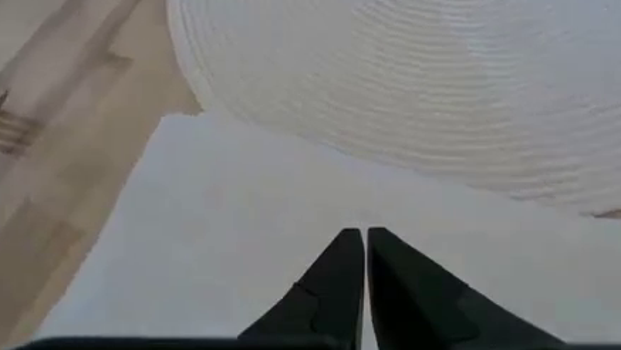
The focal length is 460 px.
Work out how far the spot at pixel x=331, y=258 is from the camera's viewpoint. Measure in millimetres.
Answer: 89 millimetres
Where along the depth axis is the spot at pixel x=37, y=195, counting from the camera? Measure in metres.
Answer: 0.246 metres
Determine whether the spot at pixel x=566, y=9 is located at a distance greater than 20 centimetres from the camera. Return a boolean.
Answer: true
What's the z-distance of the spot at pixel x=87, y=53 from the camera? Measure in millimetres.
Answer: 294 millimetres
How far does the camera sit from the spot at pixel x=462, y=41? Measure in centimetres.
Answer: 24.3 centimetres
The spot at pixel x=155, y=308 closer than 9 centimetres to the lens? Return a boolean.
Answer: false
